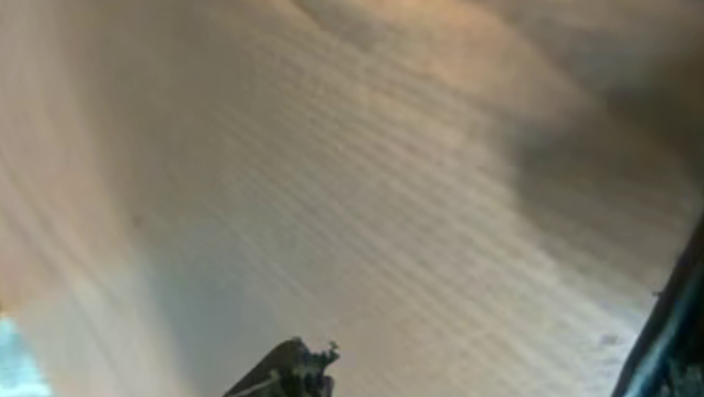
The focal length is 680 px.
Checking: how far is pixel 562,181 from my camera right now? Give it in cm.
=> It's about 9.9 cm away.
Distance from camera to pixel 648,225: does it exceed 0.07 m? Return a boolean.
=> true
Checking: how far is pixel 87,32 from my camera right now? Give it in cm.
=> It's 26.3 cm away.
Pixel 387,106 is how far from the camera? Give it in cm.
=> Pixel 387,106 sits about 12.8 cm away.
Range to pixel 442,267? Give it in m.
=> 0.130 m or so.
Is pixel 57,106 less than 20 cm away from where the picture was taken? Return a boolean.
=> false
